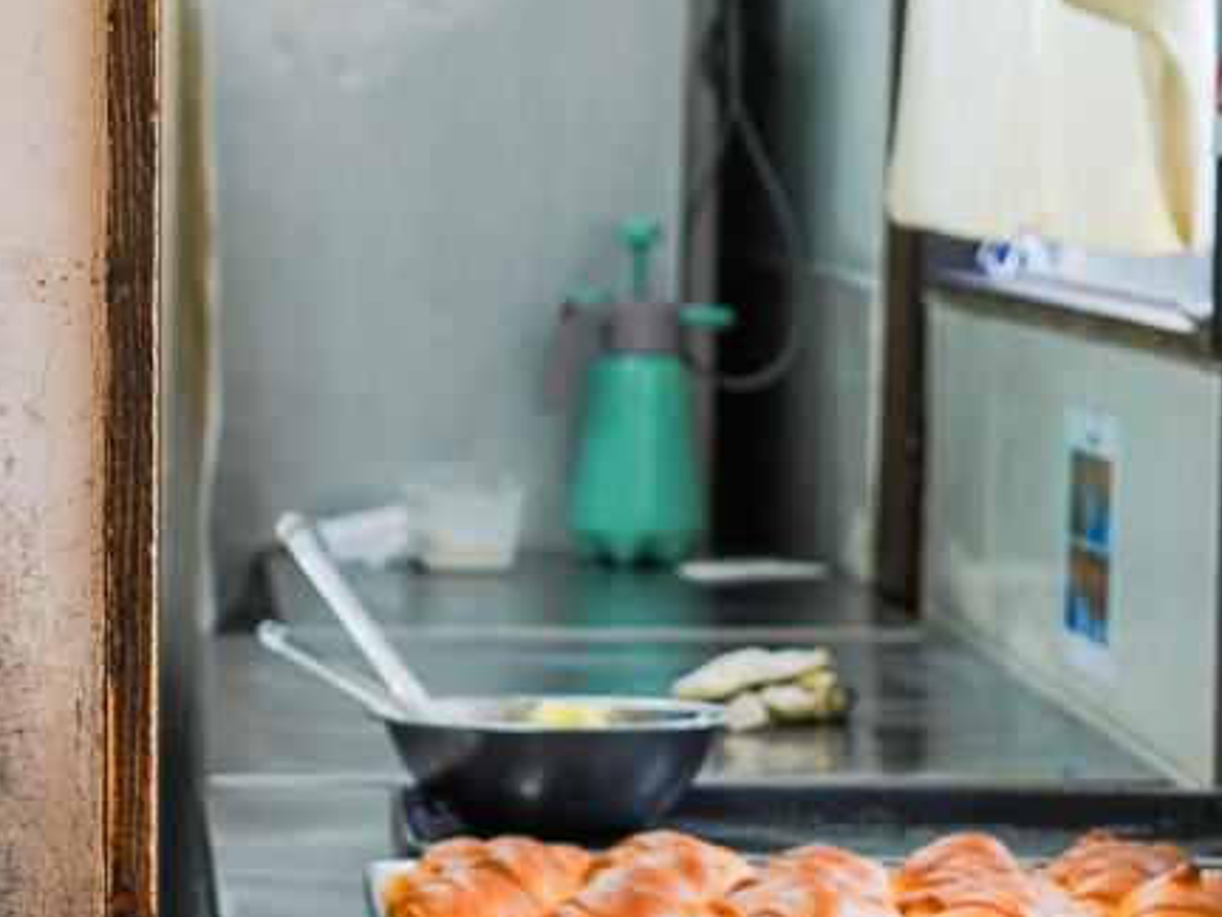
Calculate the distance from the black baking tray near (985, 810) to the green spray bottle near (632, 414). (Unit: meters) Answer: approx. 1.3 meters
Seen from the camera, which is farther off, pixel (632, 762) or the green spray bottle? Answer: the green spray bottle
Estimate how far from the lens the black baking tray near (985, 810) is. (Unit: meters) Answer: approx. 2.5 meters
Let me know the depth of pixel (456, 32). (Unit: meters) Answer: approx. 3.9 meters
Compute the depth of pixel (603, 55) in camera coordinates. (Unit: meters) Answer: approx. 3.9 meters
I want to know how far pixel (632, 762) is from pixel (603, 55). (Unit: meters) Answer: approx. 1.6 meters
